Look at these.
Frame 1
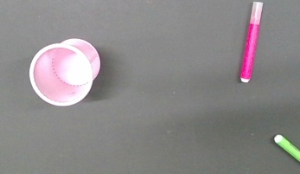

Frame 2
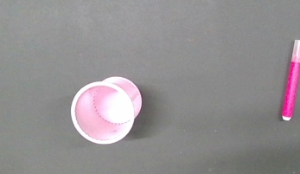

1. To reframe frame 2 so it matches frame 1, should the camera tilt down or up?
down
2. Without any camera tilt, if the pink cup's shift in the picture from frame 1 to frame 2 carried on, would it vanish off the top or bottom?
bottom
